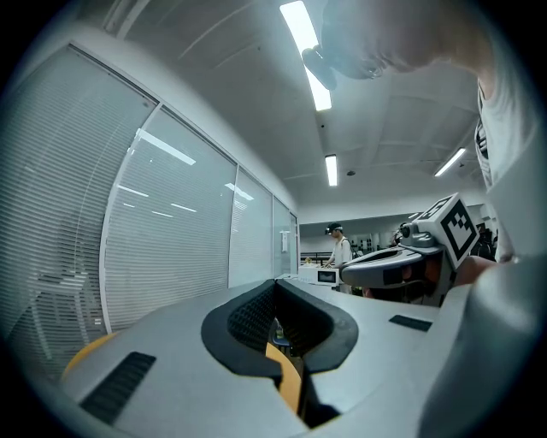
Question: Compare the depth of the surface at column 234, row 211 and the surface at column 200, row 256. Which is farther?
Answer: the surface at column 234, row 211

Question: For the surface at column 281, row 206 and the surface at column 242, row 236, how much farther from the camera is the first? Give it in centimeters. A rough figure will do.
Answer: approx. 151 centimetres

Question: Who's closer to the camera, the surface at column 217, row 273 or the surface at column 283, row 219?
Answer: the surface at column 217, row 273

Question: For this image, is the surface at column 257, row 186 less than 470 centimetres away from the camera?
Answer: yes

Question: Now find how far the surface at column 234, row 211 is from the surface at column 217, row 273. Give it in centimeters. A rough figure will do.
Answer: approx. 78 centimetres

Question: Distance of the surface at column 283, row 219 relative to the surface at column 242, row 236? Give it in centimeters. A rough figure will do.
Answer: approx. 167 centimetres

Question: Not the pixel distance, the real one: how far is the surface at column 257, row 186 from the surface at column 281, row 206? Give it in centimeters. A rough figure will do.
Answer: approx. 112 centimetres

